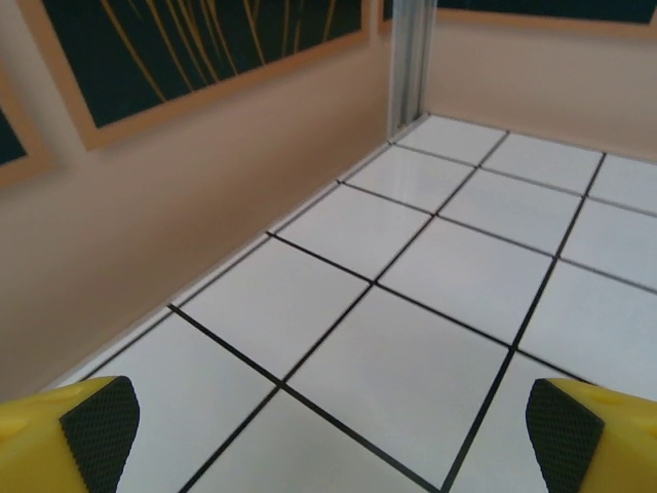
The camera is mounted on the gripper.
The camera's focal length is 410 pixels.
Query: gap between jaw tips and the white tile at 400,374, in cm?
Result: Estimated at 15.5 centimeters.
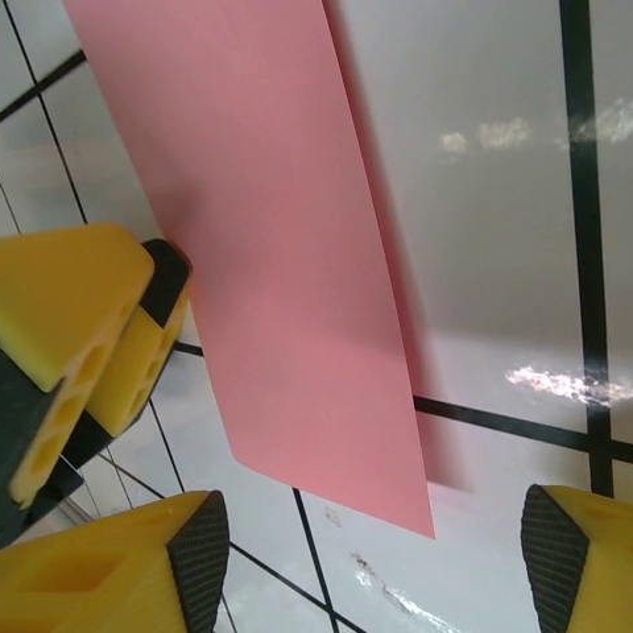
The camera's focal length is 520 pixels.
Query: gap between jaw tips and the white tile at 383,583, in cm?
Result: Estimated at 7.9 centimeters.
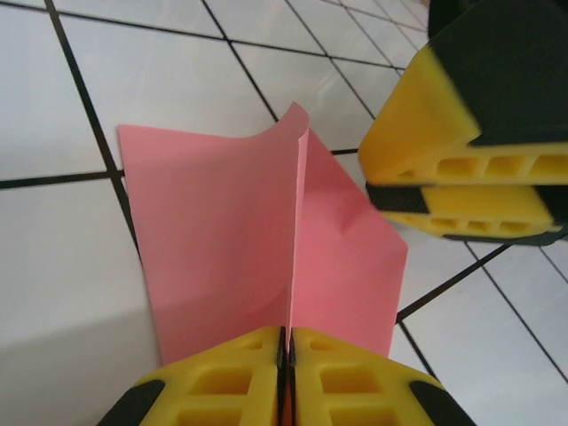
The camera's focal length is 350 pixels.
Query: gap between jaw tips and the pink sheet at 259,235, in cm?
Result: Estimated at 7.4 centimeters.
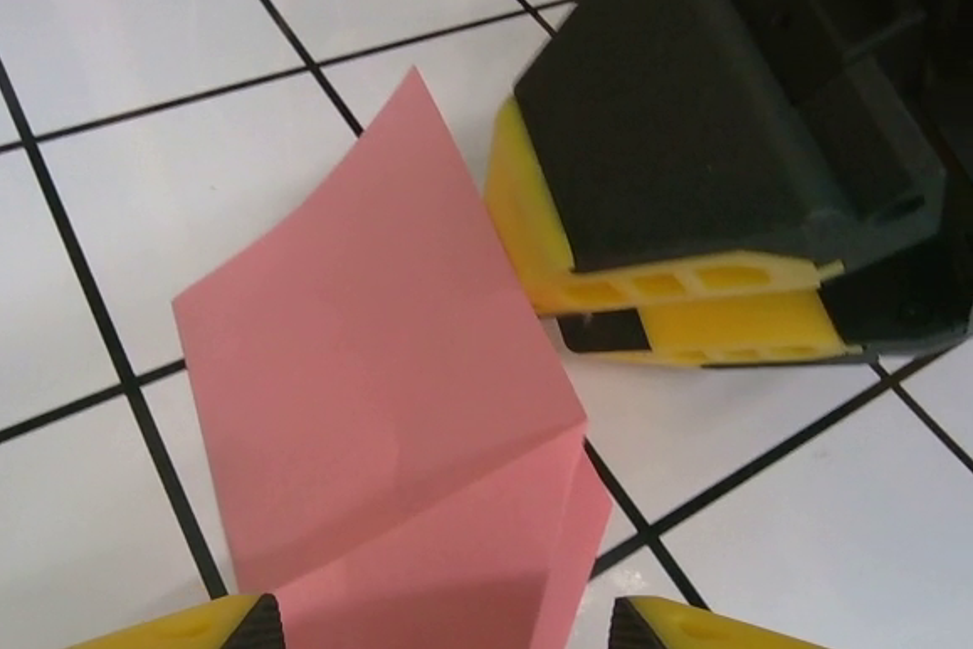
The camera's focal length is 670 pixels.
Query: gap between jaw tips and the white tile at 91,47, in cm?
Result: Estimated at 24.6 centimeters.
